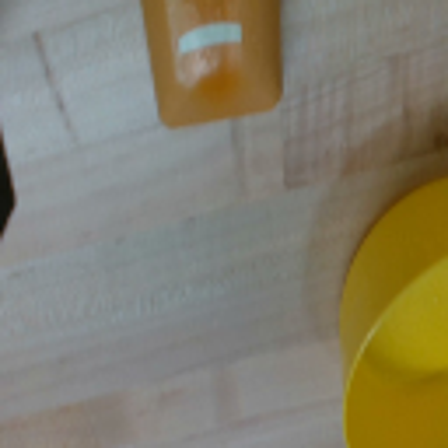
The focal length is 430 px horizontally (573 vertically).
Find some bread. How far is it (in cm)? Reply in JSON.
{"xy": [211, 61], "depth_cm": 13.5}
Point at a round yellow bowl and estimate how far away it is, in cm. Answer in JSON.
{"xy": [407, 323], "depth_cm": 22.4}
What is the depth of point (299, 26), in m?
0.158
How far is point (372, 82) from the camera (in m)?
0.168
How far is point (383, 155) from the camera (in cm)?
18.2
